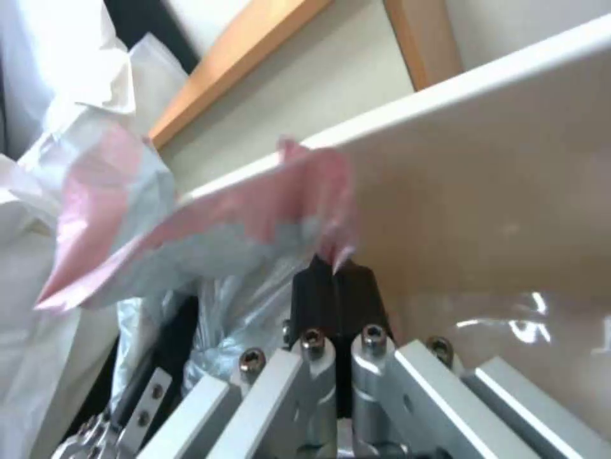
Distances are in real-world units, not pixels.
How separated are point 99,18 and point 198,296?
56.9 cm

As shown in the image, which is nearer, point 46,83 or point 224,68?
point 224,68

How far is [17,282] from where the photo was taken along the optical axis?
1.061 feet

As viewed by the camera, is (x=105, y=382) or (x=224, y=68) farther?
(x=105, y=382)

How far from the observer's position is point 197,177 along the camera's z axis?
0.438 metres

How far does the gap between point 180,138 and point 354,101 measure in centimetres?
23.0

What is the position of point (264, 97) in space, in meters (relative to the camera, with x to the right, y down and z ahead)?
(-0.046, -0.108, 0.337)

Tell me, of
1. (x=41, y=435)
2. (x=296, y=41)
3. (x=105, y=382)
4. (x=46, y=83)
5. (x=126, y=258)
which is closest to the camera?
(x=126, y=258)

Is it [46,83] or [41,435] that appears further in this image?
[46,83]

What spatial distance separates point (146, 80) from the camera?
565 mm

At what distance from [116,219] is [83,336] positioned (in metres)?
0.334

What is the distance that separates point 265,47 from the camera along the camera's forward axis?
0.284m

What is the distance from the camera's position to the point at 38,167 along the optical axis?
424 mm

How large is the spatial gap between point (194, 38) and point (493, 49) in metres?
0.603

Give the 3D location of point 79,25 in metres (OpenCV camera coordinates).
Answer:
(-0.392, -0.264, 0.531)

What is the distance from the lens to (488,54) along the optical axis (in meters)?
0.561

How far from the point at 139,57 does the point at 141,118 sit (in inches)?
4.35

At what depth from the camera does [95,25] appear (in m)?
0.536

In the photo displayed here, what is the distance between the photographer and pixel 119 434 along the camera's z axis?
142 mm

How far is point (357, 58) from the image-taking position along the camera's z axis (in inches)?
11.39

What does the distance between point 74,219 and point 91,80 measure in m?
0.486

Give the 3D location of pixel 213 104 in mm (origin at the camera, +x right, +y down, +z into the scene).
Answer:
(-107, -108, 356)

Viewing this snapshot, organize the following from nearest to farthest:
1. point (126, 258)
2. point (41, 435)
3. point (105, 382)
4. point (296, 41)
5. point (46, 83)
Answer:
point (126, 258), point (296, 41), point (41, 435), point (105, 382), point (46, 83)
